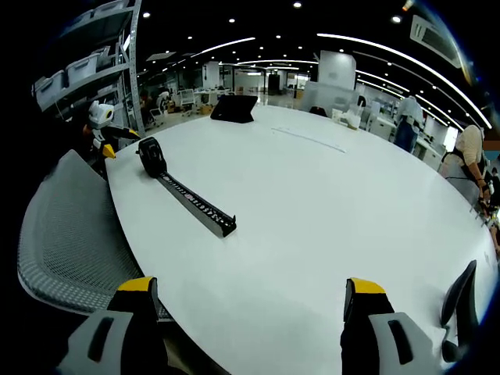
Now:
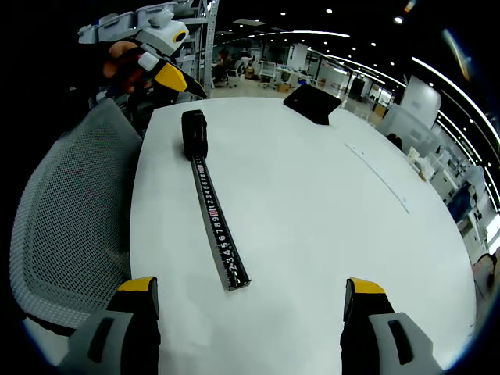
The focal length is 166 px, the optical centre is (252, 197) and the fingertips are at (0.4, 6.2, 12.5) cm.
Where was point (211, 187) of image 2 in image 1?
[180, 185]
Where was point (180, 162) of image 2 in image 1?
[147, 182]
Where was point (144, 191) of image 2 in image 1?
[126, 209]
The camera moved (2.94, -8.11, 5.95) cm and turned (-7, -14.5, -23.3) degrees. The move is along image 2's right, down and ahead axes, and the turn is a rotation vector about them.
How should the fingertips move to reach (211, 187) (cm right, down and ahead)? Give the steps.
Same point in image 1: (180, 185)
Lens distortion: too large to triangulate
Depth by eye ≈ 25.0 cm
Right of the camera ≈ -6.3 cm
Down from the camera ≈ -1.7 cm
Offset = (right, down, depth) − fingertips = (-6.3, -1.7, 25.0) − (0.4, 6.2, 12.5) = (-6.7, -7.9, 12.5) cm
Would the fingertips close on that exact spot? no
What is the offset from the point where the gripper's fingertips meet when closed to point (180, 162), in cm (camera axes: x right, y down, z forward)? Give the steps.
Same point in image 1: (147, 182)
Lens distortion: too large to triangulate
Depth by eye ≈ 29.6 cm
Right of the camera ≈ -14.0 cm
Down from the camera ≈ -6.8 cm
Offset = (right, down, depth) − fingertips = (-14.0, -6.8, 29.6) − (0.4, 6.2, 12.5) = (-14.4, -13.0, 17.1) cm
Would the fingertips close on that exact spot? no
